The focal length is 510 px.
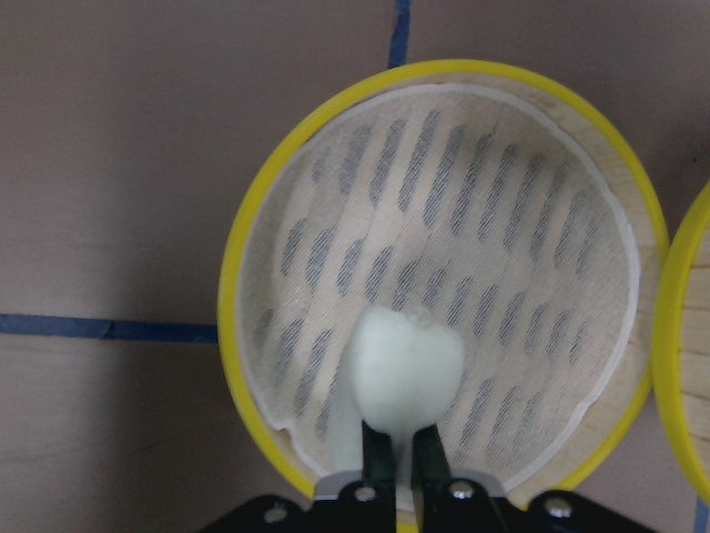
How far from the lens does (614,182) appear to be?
0.242m

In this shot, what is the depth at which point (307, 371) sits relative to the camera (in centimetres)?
25.0

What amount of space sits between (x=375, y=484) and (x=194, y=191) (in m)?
0.200

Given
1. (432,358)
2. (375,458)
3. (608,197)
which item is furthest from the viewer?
(608,197)

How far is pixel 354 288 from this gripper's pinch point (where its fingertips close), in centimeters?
10.6

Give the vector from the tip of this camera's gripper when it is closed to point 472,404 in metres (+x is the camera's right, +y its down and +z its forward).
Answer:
(0.044, 0.010, 0.095)

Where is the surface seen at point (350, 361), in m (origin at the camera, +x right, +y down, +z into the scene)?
(-0.003, 0.029, 0.163)

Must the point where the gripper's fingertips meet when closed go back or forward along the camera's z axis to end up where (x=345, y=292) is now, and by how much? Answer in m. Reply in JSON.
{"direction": "forward", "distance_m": 0.093}

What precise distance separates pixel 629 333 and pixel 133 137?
0.266m

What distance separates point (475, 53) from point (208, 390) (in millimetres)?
240

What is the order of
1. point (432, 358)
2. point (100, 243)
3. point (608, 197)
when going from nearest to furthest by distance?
point (432, 358) < point (608, 197) < point (100, 243)

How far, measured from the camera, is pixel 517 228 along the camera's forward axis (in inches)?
10.27

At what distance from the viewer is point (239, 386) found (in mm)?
224

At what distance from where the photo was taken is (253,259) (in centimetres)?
23.0

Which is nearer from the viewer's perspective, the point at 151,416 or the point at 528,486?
the point at 528,486

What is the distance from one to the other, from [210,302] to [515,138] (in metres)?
0.178

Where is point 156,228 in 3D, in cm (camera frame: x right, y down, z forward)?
(-10.5, -2.1, 27.0)

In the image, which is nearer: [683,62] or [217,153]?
[217,153]

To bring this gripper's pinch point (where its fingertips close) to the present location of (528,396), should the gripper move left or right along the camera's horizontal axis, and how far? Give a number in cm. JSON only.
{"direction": "right", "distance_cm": 7.2}

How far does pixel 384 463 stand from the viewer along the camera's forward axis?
13.0cm

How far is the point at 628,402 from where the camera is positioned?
0.808ft

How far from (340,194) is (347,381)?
107mm

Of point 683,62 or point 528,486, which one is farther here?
point 683,62

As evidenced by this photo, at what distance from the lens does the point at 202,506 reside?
0.930 ft

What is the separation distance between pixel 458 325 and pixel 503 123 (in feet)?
0.331

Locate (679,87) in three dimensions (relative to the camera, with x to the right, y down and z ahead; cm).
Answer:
(19.9, -11.2, 31.8)

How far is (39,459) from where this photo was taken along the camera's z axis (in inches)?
10.55
